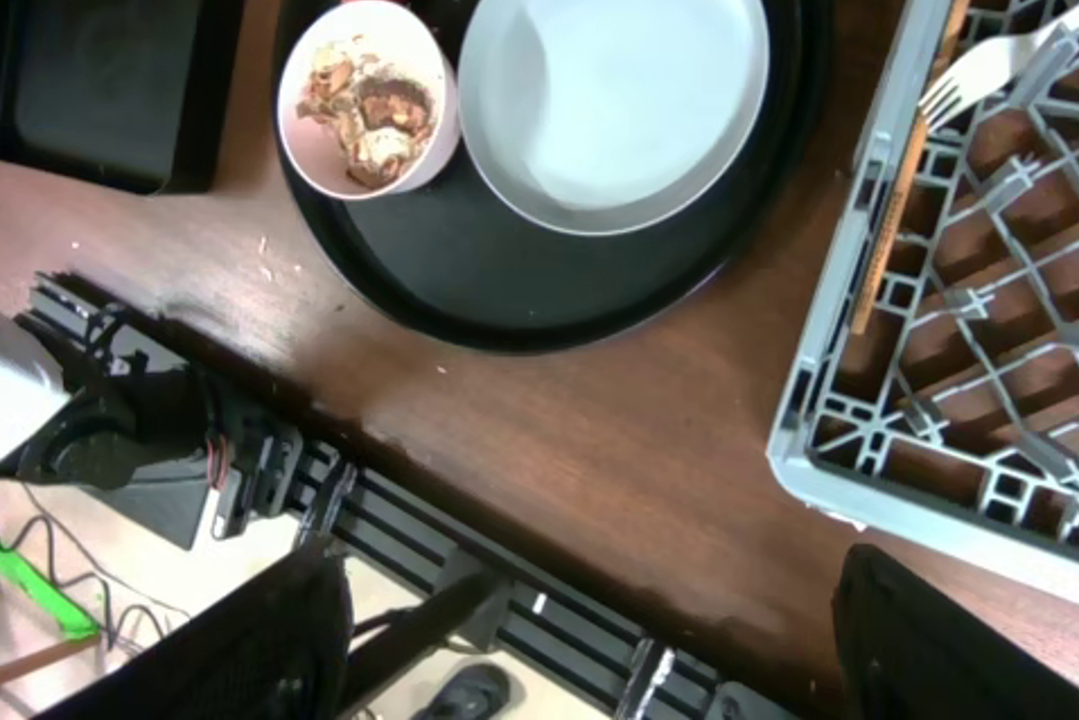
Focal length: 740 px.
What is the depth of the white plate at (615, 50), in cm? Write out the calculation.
True size ≈ 18.3 cm
Edge pixels: (461, 71), (766, 71)
Apparent size = 766 − 461 = 305 px
Distance from the camera = focal length × true size ÷ apparent size = 740 × 18.3 ÷ 305 = 44.4 cm
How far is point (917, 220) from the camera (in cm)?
37.1
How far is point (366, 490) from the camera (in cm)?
47.6
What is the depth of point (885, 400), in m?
0.37
